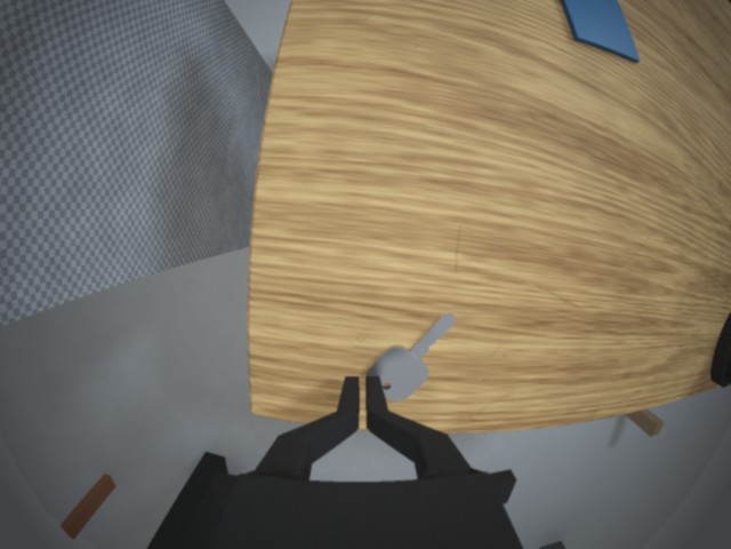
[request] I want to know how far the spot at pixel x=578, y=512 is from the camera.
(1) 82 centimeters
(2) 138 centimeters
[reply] 2
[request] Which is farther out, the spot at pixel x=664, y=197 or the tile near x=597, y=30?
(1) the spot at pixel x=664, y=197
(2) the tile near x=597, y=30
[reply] 1
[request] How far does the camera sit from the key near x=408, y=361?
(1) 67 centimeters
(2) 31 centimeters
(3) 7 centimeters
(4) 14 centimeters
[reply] 4
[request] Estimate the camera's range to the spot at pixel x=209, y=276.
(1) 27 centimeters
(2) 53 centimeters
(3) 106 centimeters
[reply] 3
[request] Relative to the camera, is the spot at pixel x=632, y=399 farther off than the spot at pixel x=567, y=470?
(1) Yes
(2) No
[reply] 2
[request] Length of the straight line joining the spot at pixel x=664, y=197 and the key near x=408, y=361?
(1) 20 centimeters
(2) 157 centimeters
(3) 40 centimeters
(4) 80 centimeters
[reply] 1
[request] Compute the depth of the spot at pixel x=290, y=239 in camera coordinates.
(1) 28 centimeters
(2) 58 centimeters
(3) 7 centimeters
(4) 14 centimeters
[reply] 4
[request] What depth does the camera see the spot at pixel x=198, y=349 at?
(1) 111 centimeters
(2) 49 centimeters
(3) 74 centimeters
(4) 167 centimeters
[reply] 1
